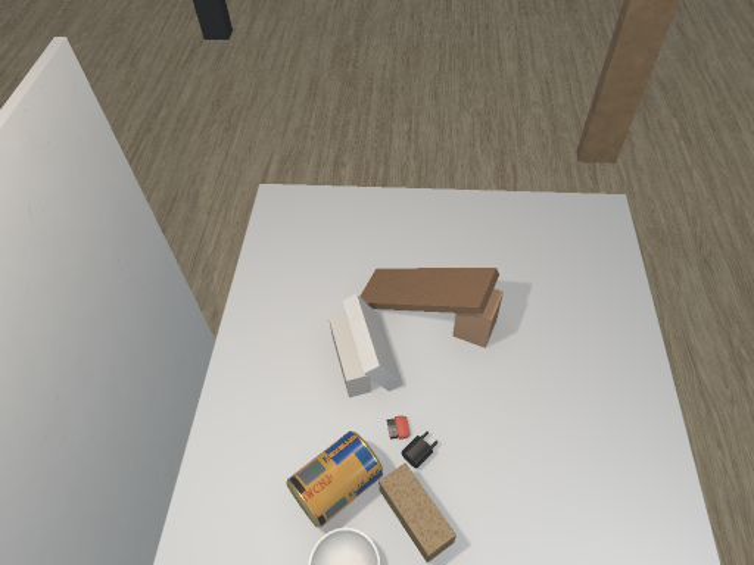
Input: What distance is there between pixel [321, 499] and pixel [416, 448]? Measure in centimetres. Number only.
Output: 15.3
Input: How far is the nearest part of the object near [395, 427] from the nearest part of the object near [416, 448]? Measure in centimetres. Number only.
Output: 1.1
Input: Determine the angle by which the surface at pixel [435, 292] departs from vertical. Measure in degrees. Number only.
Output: 63
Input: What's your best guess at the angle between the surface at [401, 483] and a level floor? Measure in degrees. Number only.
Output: 0
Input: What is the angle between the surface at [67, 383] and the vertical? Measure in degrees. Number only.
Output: 0
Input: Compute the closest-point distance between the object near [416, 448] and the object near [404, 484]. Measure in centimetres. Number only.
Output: 1.4
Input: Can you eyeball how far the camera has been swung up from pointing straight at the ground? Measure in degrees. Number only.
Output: 37
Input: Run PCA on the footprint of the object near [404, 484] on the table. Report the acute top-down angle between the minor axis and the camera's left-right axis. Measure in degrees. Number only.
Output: 31
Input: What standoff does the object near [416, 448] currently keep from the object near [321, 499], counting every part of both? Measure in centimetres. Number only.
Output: 4.0
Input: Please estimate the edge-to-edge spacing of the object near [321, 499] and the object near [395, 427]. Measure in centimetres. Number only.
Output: 4.3
